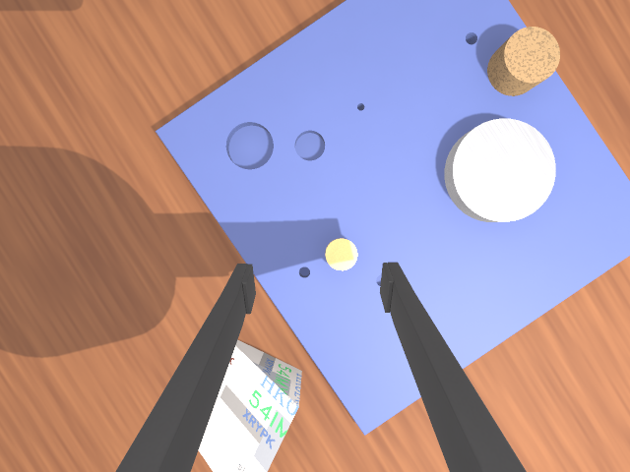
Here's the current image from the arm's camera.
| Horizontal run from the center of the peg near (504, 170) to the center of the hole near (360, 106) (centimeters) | 8.3 |
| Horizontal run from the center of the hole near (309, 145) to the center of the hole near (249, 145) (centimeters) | 3.4 |
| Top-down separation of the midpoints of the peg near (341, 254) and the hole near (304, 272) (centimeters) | 2.3 |
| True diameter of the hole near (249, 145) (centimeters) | 2.7 |
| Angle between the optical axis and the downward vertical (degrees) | 1 |
